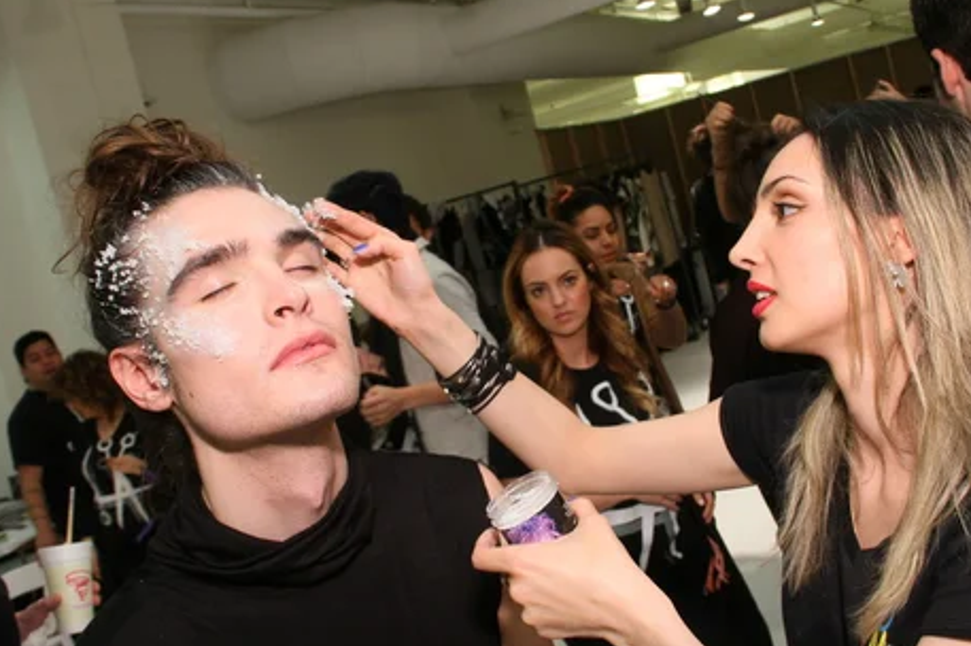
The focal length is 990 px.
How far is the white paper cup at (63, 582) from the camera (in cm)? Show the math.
Edges: (63, 543), (81, 633)
True size: about 22.6 cm
Apparent size = sqrt((81 - 63)^2 + (633 - 543)^2) = 92 px
Distance = focal length * true size / apparent size = 990 * 22.6 / 92 = 243.2 cm
